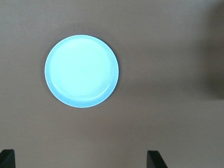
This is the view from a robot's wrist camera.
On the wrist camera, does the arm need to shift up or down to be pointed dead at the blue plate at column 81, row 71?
up
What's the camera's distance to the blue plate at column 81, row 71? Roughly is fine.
approx. 0.58 m
